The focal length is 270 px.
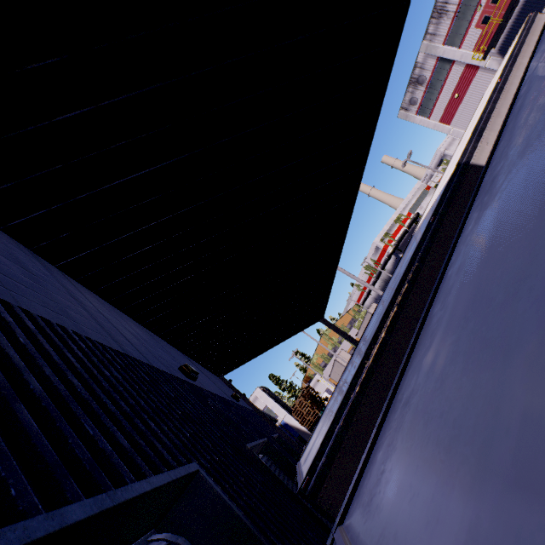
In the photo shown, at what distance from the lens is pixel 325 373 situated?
210 feet

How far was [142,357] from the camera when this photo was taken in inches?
141

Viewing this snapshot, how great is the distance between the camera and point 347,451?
3.44 meters

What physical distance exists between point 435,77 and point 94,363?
45734 millimetres

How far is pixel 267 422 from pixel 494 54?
138 ft

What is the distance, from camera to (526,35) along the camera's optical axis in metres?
8.31

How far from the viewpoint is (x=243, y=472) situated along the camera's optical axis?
99.8 inches

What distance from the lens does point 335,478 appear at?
3.32 metres

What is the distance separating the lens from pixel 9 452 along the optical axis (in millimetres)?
814

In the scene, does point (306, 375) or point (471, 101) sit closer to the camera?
point (471, 101)

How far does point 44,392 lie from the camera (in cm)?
122

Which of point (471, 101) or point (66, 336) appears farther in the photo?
point (471, 101)

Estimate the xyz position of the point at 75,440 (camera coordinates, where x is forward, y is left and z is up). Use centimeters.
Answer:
(109, 79, -67)

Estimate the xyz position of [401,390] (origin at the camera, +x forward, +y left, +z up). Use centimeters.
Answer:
(155, -73, -67)

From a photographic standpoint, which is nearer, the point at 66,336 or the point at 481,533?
the point at 481,533

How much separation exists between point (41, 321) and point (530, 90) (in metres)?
4.41

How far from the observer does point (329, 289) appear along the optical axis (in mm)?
12102

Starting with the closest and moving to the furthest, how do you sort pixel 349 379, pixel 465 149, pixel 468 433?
pixel 468 433
pixel 349 379
pixel 465 149

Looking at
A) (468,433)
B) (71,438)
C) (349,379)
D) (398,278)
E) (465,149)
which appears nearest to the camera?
(468,433)

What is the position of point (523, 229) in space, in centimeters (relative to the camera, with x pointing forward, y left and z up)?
(111, -102, 17)

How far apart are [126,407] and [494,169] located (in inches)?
127

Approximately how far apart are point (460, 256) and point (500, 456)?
1.51 metres

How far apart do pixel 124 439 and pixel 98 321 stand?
2.45 metres
